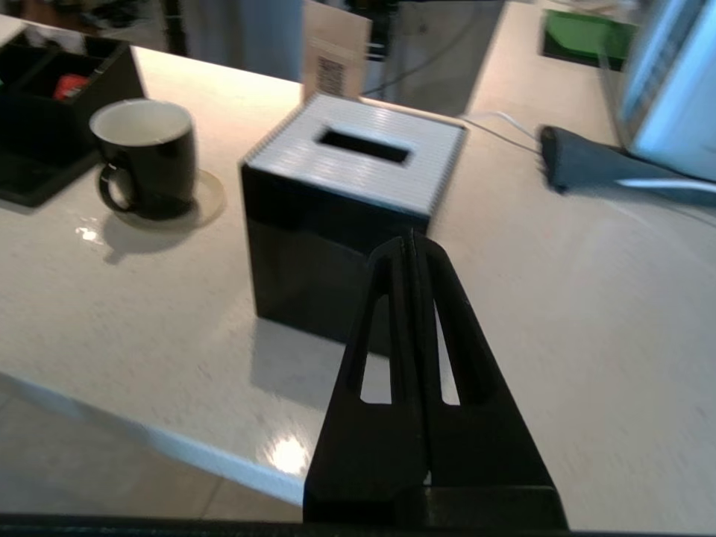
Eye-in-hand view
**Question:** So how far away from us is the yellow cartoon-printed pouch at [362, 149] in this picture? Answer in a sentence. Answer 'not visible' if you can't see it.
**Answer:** not visible

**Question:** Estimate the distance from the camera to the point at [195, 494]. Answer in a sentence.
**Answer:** The photo places the point at [195, 494] at a depth of 114.5 cm.

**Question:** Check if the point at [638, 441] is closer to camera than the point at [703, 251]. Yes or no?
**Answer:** Yes

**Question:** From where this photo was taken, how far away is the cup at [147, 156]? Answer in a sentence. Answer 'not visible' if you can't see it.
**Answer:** The depth of the cup at [147, 156] is 43.8 cm.

